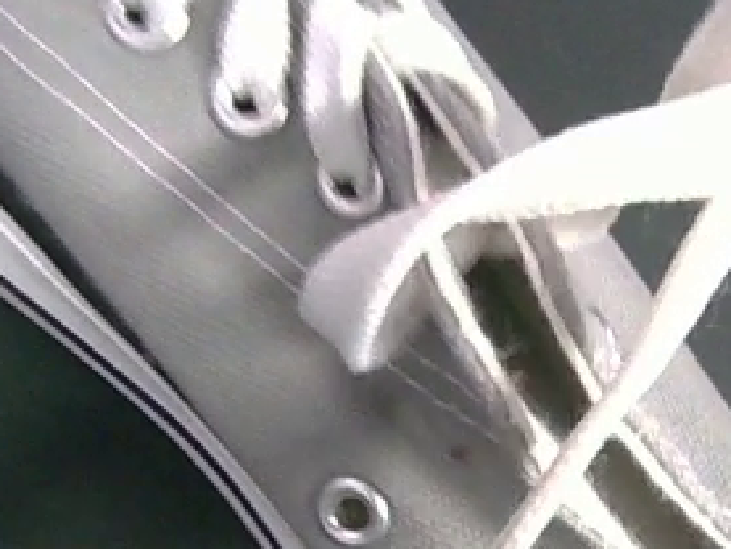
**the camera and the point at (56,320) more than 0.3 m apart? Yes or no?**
no

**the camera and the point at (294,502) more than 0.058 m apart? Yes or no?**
yes

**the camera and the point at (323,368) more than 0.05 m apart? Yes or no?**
yes

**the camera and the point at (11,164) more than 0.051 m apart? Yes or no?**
yes

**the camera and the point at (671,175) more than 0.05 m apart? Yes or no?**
yes

